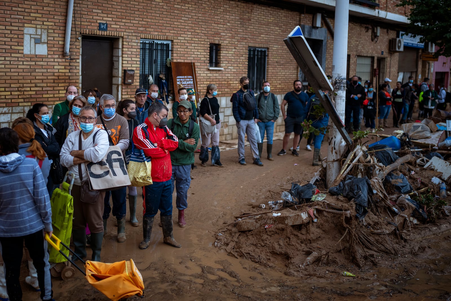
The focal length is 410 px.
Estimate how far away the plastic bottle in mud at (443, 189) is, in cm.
739.5
